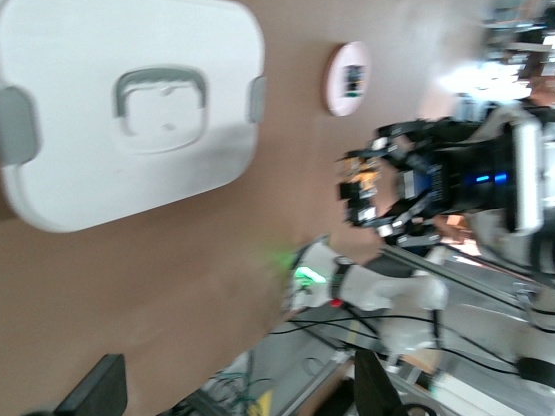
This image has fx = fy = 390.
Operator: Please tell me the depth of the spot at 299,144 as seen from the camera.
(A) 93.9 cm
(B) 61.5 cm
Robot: (A) 93.9 cm
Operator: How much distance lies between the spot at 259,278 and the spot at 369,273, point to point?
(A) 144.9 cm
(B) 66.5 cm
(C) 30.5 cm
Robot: (C) 30.5 cm
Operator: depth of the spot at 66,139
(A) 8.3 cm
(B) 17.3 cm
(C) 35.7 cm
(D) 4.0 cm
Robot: (C) 35.7 cm
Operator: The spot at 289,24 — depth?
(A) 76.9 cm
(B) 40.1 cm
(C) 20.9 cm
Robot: (A) 76.9 cm
